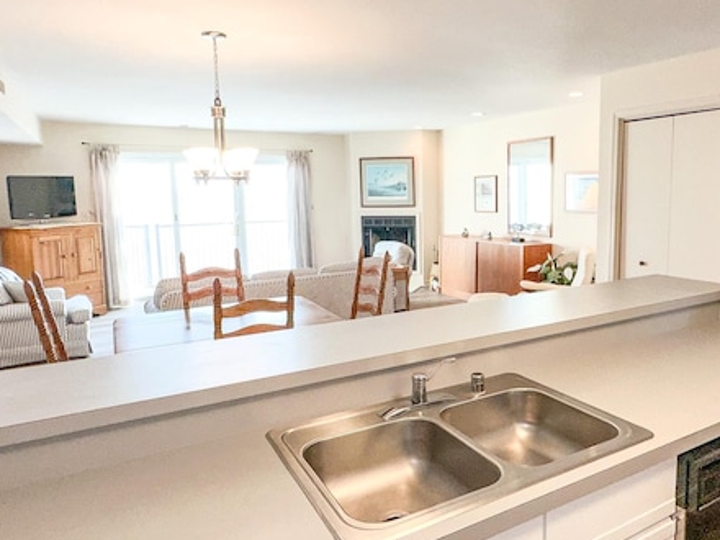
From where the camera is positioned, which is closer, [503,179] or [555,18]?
[555,18]

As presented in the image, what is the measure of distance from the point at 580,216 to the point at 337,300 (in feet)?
9.05

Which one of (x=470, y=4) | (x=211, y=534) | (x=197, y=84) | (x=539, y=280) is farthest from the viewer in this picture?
(x=539, y=280)

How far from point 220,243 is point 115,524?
23.1ft

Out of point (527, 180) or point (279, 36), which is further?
point (527, 180)

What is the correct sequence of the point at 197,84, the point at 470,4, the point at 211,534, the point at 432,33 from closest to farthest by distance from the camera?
the point at 211,534, the point at 470,4, the point at 432,33, the point at 197,84

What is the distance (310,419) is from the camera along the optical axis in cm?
137

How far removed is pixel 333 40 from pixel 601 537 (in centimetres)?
287

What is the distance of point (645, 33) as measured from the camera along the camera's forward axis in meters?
2.77

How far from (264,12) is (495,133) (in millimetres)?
4567

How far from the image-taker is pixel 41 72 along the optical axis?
3998 mm

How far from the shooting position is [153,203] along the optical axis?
7484 millimetres

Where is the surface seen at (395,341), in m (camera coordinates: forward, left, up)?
(1.55, -0.11, -0.21)

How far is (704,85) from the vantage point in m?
3.16

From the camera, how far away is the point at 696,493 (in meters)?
1.21

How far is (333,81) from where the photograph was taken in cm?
419

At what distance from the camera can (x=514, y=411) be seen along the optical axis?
150cm

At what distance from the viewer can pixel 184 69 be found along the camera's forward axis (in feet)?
12.6

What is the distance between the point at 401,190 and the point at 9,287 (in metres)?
4.88

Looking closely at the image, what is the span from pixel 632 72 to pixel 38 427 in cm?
411

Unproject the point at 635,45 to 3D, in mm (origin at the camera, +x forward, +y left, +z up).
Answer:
(3010, -1746, 1426)

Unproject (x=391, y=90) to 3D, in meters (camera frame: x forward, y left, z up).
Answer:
(4.58, -0.30, 1.62)
